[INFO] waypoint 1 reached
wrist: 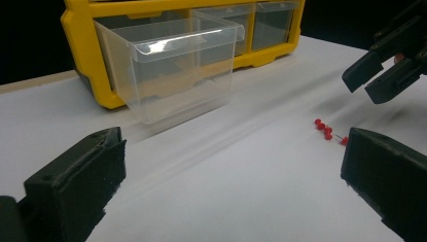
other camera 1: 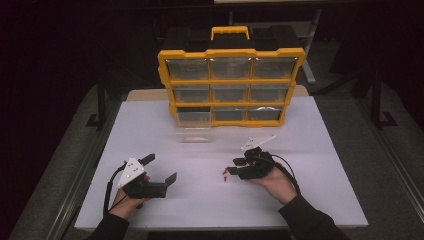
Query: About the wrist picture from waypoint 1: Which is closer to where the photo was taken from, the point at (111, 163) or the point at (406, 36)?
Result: the point at (111, 163)
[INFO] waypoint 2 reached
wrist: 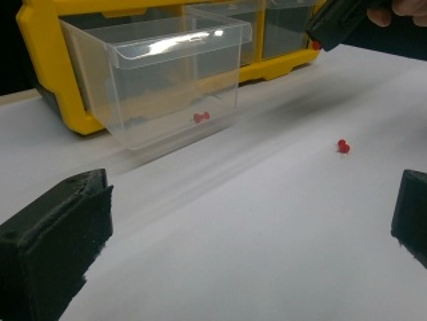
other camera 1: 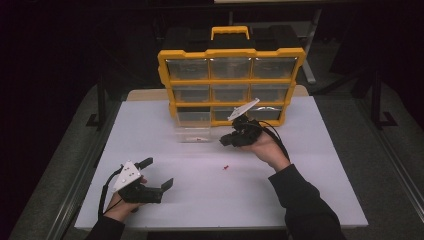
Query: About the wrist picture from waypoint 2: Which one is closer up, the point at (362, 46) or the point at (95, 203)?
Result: the point at (95, 203)
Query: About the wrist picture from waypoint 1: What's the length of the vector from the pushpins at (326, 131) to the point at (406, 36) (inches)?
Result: 5 inches
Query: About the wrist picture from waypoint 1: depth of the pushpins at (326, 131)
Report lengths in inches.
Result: 10 inches
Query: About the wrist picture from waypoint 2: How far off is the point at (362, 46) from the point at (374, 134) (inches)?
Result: 14 inches
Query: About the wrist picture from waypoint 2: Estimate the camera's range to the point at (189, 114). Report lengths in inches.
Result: 10 inches
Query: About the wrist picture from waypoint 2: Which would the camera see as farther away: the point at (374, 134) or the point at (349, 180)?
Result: the point at (374, 134)
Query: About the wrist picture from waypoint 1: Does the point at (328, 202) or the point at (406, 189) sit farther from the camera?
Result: the point at (328, 202)
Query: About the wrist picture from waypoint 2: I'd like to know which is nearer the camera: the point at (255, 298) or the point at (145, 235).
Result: the point at (255, 298)
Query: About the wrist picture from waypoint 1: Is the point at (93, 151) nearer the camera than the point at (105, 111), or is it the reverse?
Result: the point at (93, 151)
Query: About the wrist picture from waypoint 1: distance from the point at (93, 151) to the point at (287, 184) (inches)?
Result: 7 inches
